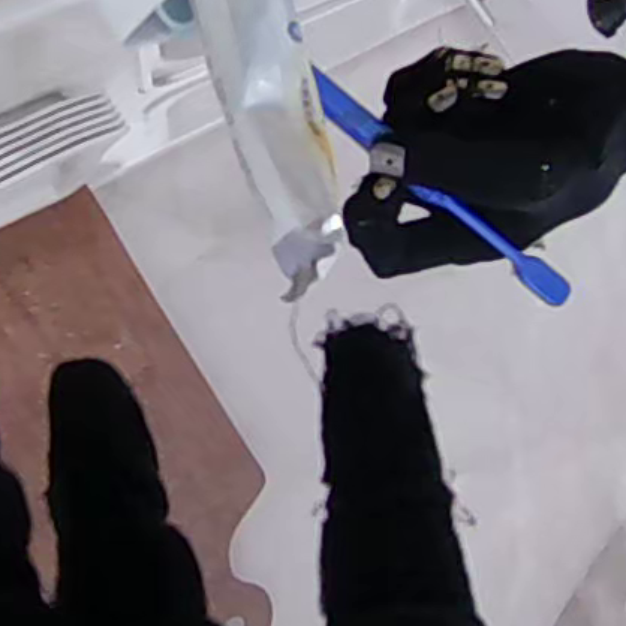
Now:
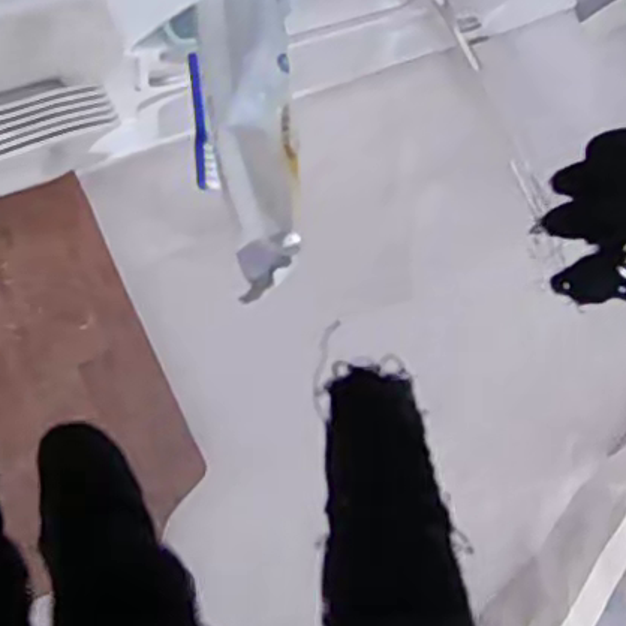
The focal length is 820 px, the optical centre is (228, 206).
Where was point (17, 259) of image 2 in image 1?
[39, 284]
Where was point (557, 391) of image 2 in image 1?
[620, 349]
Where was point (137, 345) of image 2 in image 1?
[177, 358]
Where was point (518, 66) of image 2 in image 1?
[533, 18]
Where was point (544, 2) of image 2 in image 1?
out of view
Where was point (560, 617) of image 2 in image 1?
out of view
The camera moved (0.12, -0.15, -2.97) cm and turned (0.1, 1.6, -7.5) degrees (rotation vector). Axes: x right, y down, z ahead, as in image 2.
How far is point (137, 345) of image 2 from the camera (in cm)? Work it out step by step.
Same point in image 1: (177, 358)
Lens distortion: small
With the camera's turn undone = (177, 358) rotated by (-0.1, -1.6, 7.5) degrees = (134, 350)
Disparity in y = 350 - 345 = 5 px, too small to triangulate
Estimated depth ≈ 61.8 cm
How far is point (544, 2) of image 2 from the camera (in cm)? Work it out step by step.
Same point in image 1: out of view, so can't triangulate
Estimated depth ≈ 101.0 cm
